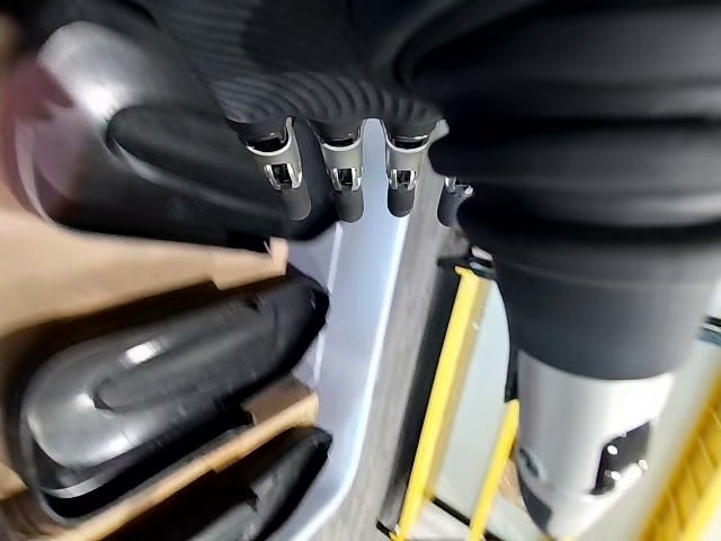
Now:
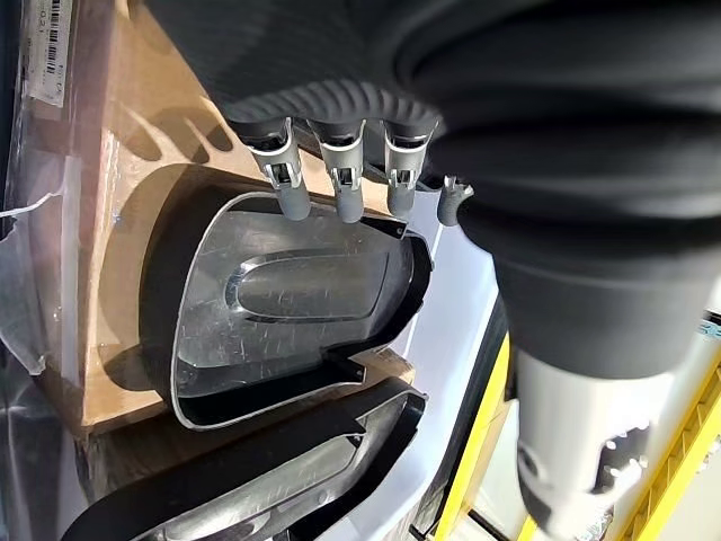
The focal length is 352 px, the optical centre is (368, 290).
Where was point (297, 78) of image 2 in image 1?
on the gripper
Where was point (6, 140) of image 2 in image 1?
out of view
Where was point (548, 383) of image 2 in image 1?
on the gripper
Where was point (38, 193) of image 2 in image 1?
out of view
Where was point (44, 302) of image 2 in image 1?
out of view
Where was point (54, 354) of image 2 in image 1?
out of view
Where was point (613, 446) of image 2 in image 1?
on the gripper
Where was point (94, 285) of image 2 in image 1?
out of view
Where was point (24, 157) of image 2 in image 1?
out of view
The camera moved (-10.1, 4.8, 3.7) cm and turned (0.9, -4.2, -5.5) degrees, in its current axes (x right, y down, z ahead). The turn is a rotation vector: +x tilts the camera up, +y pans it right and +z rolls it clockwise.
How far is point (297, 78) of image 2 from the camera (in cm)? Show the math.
In image 1: it moves with the camera, so can't triangulate
Depth ~ 7.6 cm
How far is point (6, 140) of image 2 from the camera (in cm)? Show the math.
In image 1: out of view, so can't triangulate
Depth ~ 24.4 cm
